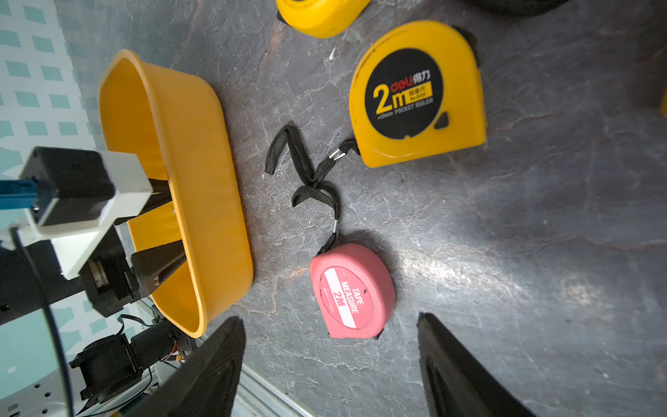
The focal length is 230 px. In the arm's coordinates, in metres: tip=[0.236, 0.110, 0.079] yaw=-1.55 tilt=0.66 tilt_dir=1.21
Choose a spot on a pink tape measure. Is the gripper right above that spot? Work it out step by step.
Pink tape measure: pixel (353, 285)
Spot straight below the gripper: (396, 261)
Gap right in the image ≈ -0.020 m
Gap up in the image ≈ -0.014 m
Image right, in the arm's axes = (cos(yaw), sin(yaw)) = (cos(-1.55), sin(-1.55)) = (0.021, -1.000)
Image up, in the arm's axes = (-sin(yaw), cos(yaw)) = (1.000, 0.021)
Move = gap right × image right + gap up × image up = -0.020 × (0.021, -1.000) + (-0.014) × (1.000, 0.021) = (-0.014, 0.020) m
New position = tip + move = (0.236, 0.110) + (-0.014, 0.020) = (0.222, 0.130) m
Length of the move = √((-0.014)² + 0.020²) = 0.024 m
Lined up (within 0.02 m)? 0.024 ≥ 0.02, so no
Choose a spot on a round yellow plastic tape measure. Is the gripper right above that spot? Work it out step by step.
Round yellow plastic tape measure: pixel (415, 91)
Spot straight below the gripper: (396, 261)
Gap right in the image ≈ 0.014 m
Gap up in the image ≈ 0.092 m
Image right, in the arm's axes = (cos(yaw), sin(yaw)) = (cos(-1.55), sin(-1.55)) = (0.021, -1.000)
Image up, in the arm's axes = (-sin(yaw), cos(yaw)) = (1.000, 0.021)
Move = gap right × image right + gap up × image up = 0.014 × (0.021, -1.000) + 0.092 × (1.000, 0.021) = (0.092, -0.012) m
New position = tip + move = (0.236, 0.110) + (0.092, -0.012) = (0.328, 0.098) m
Length of the move = √(0.092² + (-0.012)²) = 0.093 m
Lined up (within 0.02 m)? 0.093 ≥ 0.02, so no
